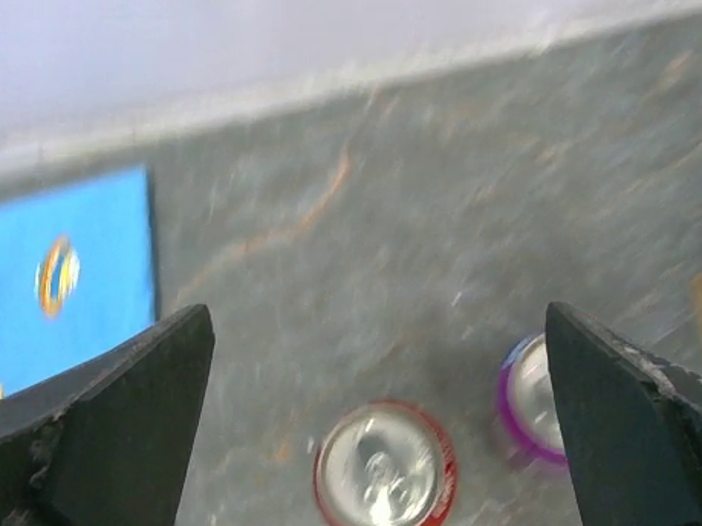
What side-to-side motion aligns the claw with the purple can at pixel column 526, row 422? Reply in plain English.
Laterally, the purple can at pixel column 526, row 422 lies away from the gripper tips by 6.4 centimetres right.
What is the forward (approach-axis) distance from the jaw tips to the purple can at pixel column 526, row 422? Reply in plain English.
For the fingertips to be even with the purple can at pixel column 526, row 422, the arm must advance 2.2 centimetres.
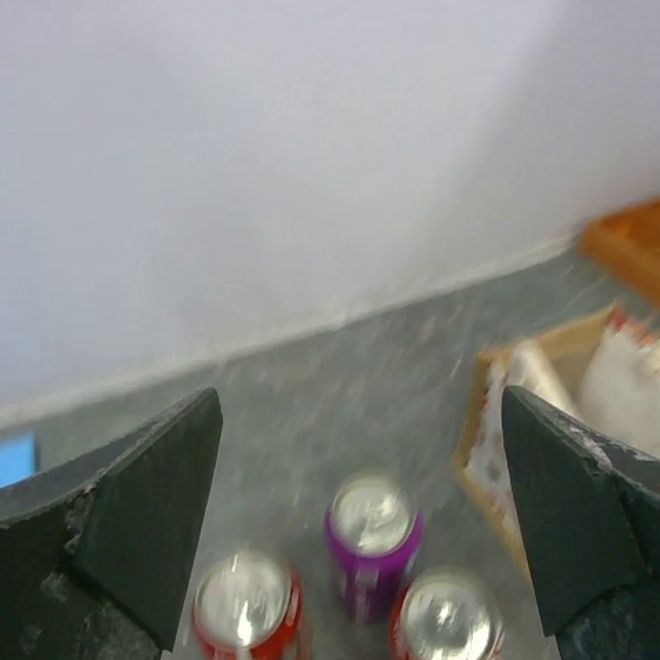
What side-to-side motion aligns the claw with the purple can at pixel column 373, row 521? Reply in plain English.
Laterally, the purple can at pixel column 373, row 521 lies away from the gripper tips by 0.7 centimetres right.
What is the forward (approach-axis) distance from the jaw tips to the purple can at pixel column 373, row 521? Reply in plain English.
For the fingertips to be even with the purple can at pixel column 373, row 521, the arm must advance 4.3 centimetres.
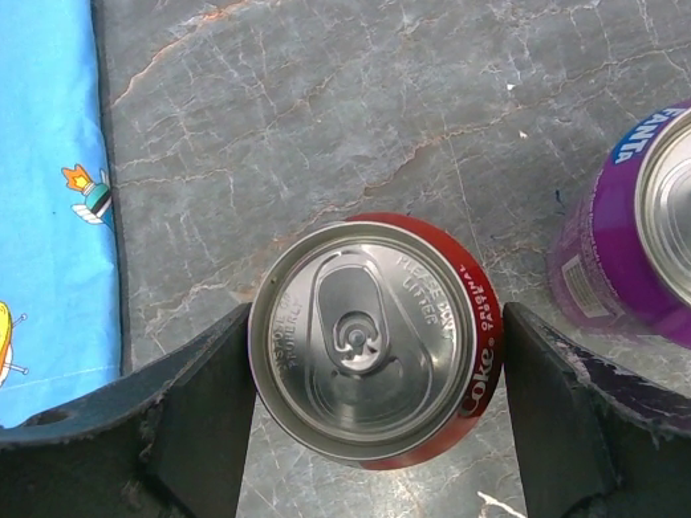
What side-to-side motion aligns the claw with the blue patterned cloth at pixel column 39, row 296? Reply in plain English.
Laterally, the blue patterned cloth lies away from the gripper tips by 17.0 centimetres left.
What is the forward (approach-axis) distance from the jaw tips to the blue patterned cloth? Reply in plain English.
For the fingertips to be even with the blue patterned cloth, the arm must advance 6.4 centimetres.
